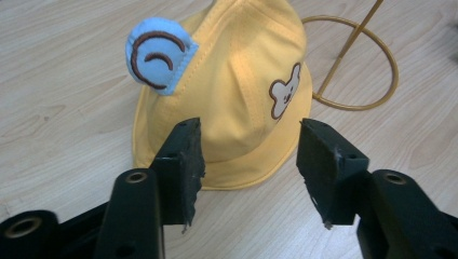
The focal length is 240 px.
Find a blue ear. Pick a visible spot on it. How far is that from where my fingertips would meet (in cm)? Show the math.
Where the fingertips would meet: at (249, 145), depth ≈ 11.4 cm
Blue ear: at (161, 46), depth ≈ 13.7 cm
Ahead = object depth - fingertip depth = 13.7 - 11.4 = 2.3 cm
Right of the fingertips ≈ -4.9 cm
Down from the fingertips ≈ -5.6 cm
Distance = sqrt(ahead^2 + right^2 + down^2) = sqrt(2.3^2 + (-4.9)^2 + (-5.6)^2) = 7.8 cm
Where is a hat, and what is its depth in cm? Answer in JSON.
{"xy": [216, 65], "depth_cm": 16.1}
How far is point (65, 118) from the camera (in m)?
0.246
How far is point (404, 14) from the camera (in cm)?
37.3
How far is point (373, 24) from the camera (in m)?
0.356
